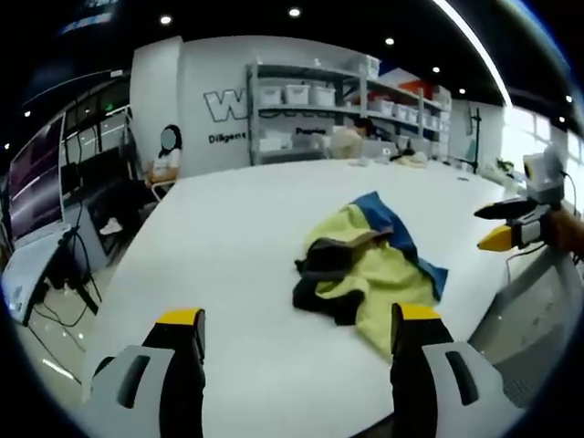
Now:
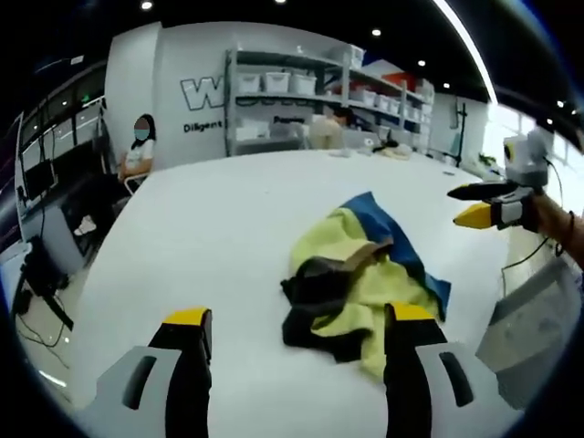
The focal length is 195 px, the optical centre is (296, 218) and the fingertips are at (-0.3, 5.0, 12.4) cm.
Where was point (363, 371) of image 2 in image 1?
[359, 334]
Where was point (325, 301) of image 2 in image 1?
[328, 271]
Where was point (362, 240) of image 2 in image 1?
[365, 229]
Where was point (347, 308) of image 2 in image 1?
[347, 279]
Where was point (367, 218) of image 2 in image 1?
[371, 212]
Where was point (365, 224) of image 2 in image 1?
[369, 217]
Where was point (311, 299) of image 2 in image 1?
[316, 267]
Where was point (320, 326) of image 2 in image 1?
[324, 291]
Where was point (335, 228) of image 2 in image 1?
[342, 219]
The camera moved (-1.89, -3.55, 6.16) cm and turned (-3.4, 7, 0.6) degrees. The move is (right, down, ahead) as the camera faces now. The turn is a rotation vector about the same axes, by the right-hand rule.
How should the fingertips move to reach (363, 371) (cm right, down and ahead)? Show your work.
Same point in image 1: (359, 334)
Lens distortion: too large to triangulate
Depth ≈ 14.8 cm
Right of the camera ≈ 7.1 cm
Down from the camera ≈ 16.2 cm
Offset = (right, down, depth) - fingertips = (7.1, 16.2, 14.8) - (-0.3, 5.0, 12.4) = (7.4, 11.2, 2.4) cm
If I closed now, would that point be between the fingertips? no
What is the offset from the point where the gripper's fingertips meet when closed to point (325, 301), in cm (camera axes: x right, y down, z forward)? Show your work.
Same point in image 1: (328, 271)
Lens distortion: too large to triangulate
Depth ≈ 19.6 cm
Right of the camera ≈ 3.2 cm
Down from the camera ≈ 9.0 cm
Offset = (right, down, depth) - fingertips = (3.2, 9.0, 19.6) - (-0.3, 5.0, 12.4) = (3.5, 4.0, 7.2) cm
If I closed now, would that point be between the fingertips? no
